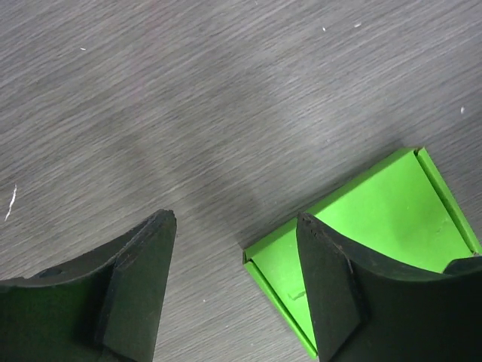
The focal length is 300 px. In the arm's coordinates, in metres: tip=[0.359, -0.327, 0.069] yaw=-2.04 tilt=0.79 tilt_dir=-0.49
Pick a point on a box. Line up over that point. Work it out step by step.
Box: at (399, 209)
Where the gripper would land: (234, 203)
Error right in the picture ~ 0.100 m
Error up in the picture ~ 0.000 m
Picture right, in the arm's axes = (cos(yaw), sin(yaw)) = (cos(-2.04), sin(-2.04)) = (-0.452, -0.892)
Picture up, in the arm's axes = (-sin(yaw), cos(yaw)) = (0.892, -0.452)
Move = error right * picture right + error up * picture up = 0.100 * (-0.452, -0.892) + 0.000 * (0.892, -0.452) = (-0.045, -0.089) m
New position = tip + move = (0.359, -0.327) + (-0.045, -0.089) = (0.314, -0.416) m
Length of the move = sqrt((-0.045)**2 + (-0.089)**2) = 0.100 m
Lined up before the move (within 0.02 m)? 0.100 >= 0.02, so no
